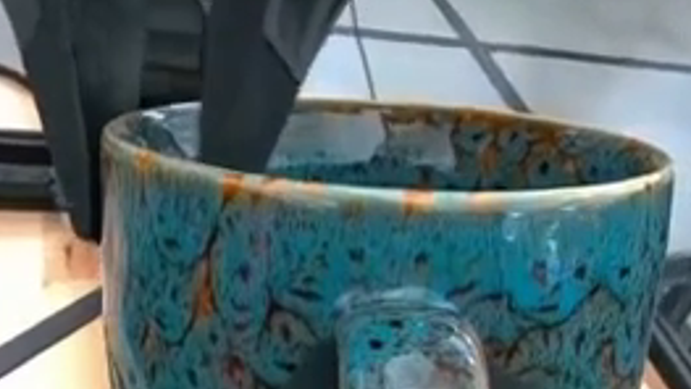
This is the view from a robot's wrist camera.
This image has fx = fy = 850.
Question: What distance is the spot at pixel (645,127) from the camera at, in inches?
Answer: 115.8 in, roughly.

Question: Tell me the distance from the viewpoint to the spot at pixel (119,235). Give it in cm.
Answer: 13.5 cm, roughly.

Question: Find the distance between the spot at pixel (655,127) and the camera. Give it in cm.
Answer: Looks like 296.3 cm.

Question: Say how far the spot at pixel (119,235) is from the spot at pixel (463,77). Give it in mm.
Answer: Estimated: 2836 mm.

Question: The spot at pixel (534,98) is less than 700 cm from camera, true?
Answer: Yes.

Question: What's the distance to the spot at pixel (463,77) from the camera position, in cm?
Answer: It's 290.9 cm away.

